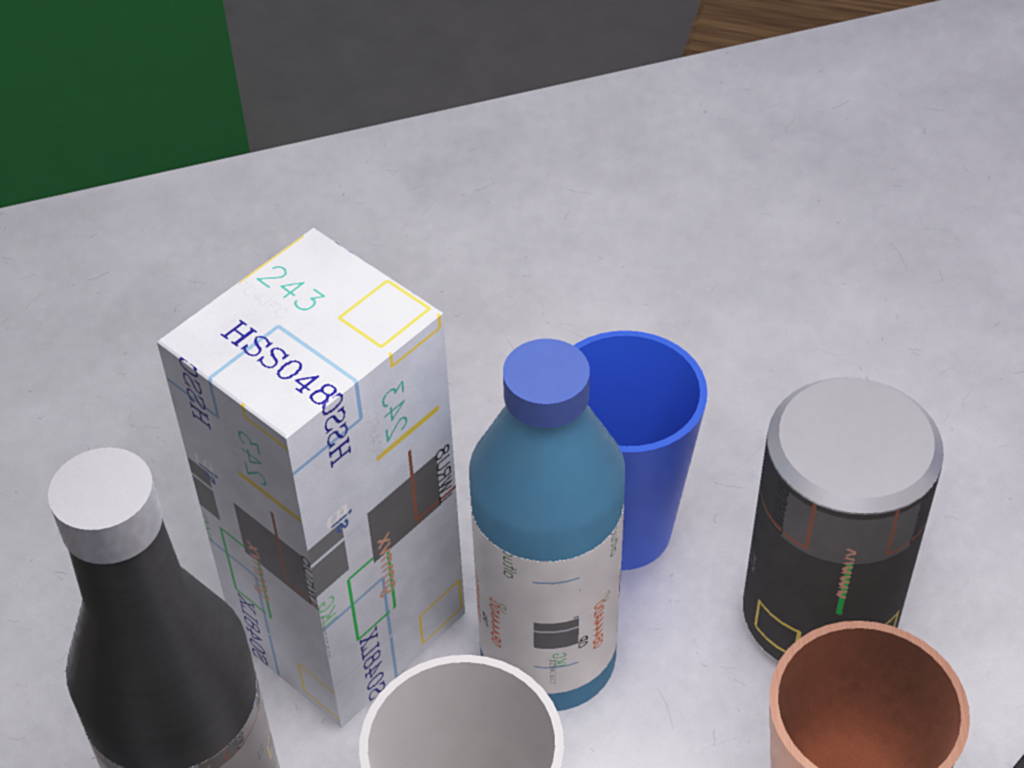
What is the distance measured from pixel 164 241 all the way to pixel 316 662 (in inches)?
12.01

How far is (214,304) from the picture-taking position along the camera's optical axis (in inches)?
23.56

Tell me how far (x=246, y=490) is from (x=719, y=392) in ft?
0.933

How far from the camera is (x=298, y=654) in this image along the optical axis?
0.684m

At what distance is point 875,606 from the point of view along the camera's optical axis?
675mm

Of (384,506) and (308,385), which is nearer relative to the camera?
(308,385)

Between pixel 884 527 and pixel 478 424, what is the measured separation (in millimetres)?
236

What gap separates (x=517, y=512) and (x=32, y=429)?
1.007 feet

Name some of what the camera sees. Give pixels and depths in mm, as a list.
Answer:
- box [324,467]: 587 mm
- can [839,509]: 625 mm

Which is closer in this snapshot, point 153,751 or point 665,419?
point 153,751

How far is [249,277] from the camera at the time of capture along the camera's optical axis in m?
0.607

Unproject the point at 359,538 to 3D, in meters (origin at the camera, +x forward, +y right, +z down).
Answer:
(0.632, -0.056, 0.057)

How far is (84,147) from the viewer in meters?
1.899

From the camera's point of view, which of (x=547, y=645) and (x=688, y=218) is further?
(x=688, y=218)

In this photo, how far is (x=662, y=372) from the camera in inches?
28.37

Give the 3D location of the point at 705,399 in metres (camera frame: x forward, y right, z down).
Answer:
(0.690, 0.078, 0.006)

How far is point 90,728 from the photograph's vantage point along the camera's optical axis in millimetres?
556

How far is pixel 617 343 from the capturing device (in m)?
0.716
